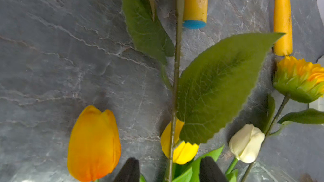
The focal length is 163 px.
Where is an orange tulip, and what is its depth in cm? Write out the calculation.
Position in the image: (94, 144)
Opposite edges: (68, 150), (118, 162)
Span in pixels = √((118 - 68)² + (162 - 150)²) = 51 px
Physical span ≈ 3.4 cm
Depth = focal length · physical span / span in pixels = 163 · 3.4 / 51 = 10.9 cm
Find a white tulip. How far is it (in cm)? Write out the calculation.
Position in the image: (246, 142)
Opposite edges: (237, 159), (256, 127)
Span in pixels = √((256 - 237)² + (159 - 127)²) = 37 px
Physical span ≈ 4.6 cm
Depth = focal length · physical span / span in pixels = 163 · 4.6 / 37 = 20.3 cm
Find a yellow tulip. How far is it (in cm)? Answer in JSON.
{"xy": [183, 151], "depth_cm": 14.1}
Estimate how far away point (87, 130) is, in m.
0.10
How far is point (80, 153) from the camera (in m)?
0.10
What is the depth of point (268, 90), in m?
0.27
